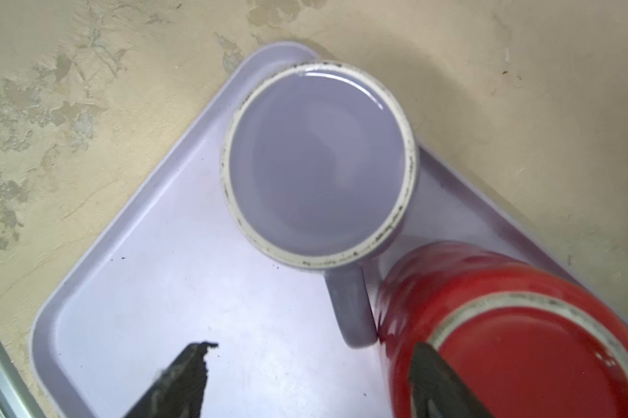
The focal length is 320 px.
**Suppose a haze effect is added that grows stronger toward the bottom of the picture; which of the red mug at (x=526, y=348) or the purple mug at (x=317, y=159) looks hazier?**
The red mug

**If the image gets a direction arrow showing which way the gripper must move to reach the red mug at (x=526, y=348), does it point right or left?**
Right

**If the purple mug at (x=317, y=159) is tapped gently on its left side as the camera sees it, so it shifts a bit, are the red mug at (x=526, y=348) and the purple mug at (x=317, y=159) further apart or closer together afterwards?**
Closer together

**Which of the red mug at (x=526, y=348) or the purple mug at (x=317, y=159) has the larger y coordinate if y increases downward in the image?**
The red mug

